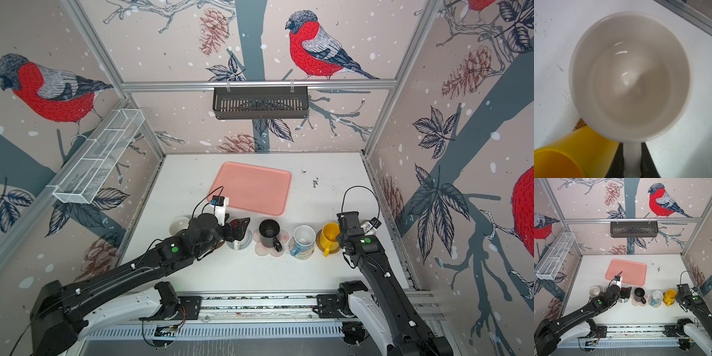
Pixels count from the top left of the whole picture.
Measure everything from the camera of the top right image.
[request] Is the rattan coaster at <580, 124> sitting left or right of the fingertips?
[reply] Left
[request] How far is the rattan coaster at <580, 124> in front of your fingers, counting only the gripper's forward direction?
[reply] 7.8 cm
